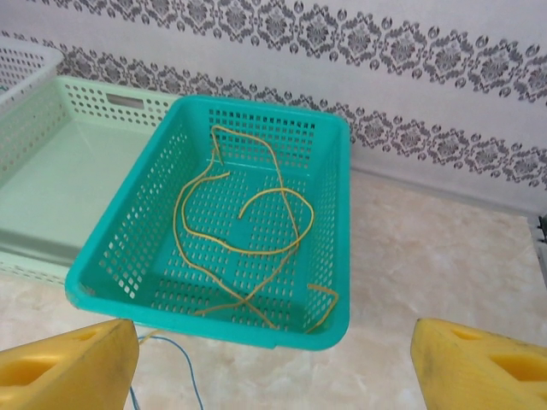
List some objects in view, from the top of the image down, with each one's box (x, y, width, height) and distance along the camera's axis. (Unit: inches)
- white plastic basket: [0, 37, 63, 78], 23.6 in
- light green plastic basket: [0, 77, 177, 207], 22.1 in
- teal plastic basket: [65, 96, 285, 253], 15.2 in

